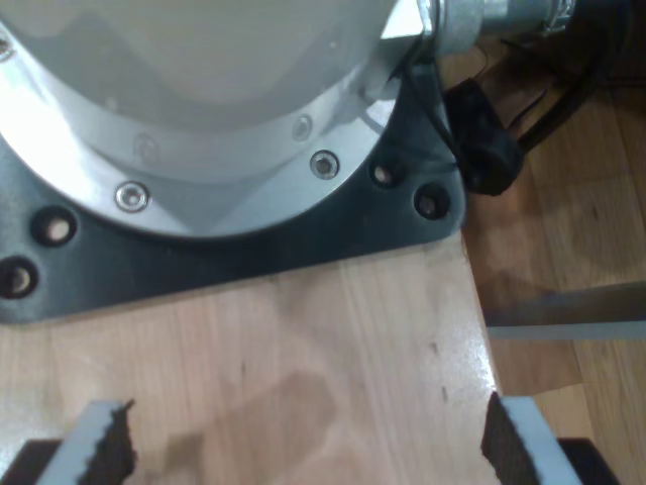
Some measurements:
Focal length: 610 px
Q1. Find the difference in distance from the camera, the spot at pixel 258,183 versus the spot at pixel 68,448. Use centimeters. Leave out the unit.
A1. 3.2

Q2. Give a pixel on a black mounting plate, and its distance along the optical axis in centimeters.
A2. 253,258, 16.8 cm

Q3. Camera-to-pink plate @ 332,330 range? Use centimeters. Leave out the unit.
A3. Not visible

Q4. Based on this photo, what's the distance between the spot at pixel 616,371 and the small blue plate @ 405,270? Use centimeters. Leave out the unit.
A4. No small blue plate visible

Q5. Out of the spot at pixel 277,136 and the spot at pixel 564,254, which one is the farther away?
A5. spot at pixel 564,254

